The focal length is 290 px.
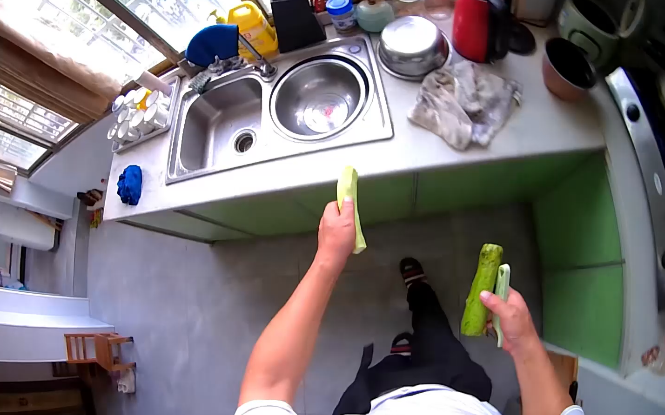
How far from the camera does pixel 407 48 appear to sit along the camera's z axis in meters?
0.647

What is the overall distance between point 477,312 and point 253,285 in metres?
1.304

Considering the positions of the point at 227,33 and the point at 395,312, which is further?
the point at 395,312

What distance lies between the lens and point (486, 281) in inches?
16.51

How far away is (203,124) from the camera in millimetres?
1012

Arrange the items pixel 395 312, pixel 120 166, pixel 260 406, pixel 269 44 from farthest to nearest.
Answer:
1. pixel 395 312
2. pixel 120 166
3. pixel 269 44
4. pixel 260 406

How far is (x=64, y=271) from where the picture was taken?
5.947 feet

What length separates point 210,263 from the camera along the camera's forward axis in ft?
5.376

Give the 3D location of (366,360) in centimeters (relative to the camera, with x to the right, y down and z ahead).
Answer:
(9.5, 38.4, 64.6)

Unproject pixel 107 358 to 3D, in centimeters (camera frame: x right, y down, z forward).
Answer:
(-158.3, 111.8, 136.6)

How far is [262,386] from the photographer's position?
329mm

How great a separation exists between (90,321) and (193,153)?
7.393 ft

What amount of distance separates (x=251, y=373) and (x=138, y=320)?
202.8 cm

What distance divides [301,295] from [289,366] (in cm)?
11.1

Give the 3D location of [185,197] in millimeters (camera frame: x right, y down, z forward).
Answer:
(-459, -32, 817)

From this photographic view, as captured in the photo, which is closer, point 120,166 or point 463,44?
point 463,44

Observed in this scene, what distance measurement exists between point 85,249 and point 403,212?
286.5 centimetres

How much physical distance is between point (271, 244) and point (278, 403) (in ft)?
4.283

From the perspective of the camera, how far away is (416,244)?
128.9cm

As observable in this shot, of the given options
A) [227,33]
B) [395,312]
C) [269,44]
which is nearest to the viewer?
[227,33]

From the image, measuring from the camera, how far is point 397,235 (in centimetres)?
123.7

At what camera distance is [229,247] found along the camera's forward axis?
163.0 cm

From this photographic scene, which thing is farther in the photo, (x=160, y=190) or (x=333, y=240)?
(x=160, y=190)
